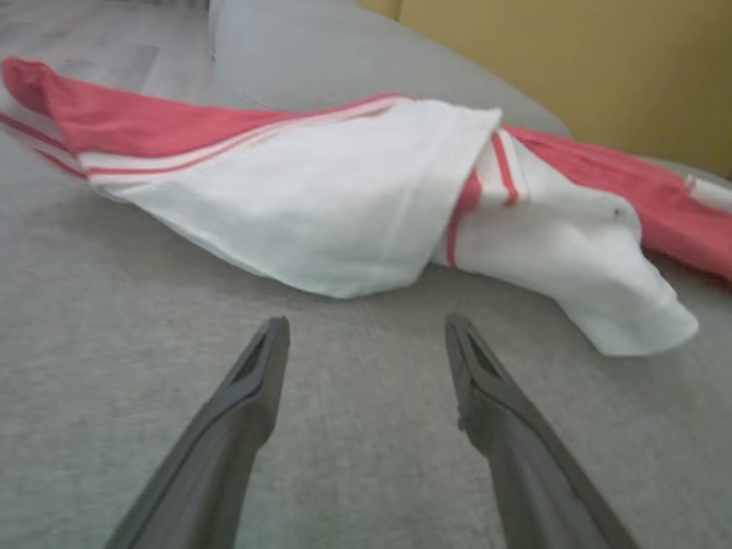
> please estimate depth for the garment near <332, 189>
Reply in plain English.
It's roughly 14 centimeters from the lens.
> What distance separates pixel <672, 216> from the camera? Reply in plain English.
It's roughly 21 centimeters from the lens.
> Compute the depth of pixel <468, 380> in camera coordinates. Reply in plain English.
It's 8 centimeters away.
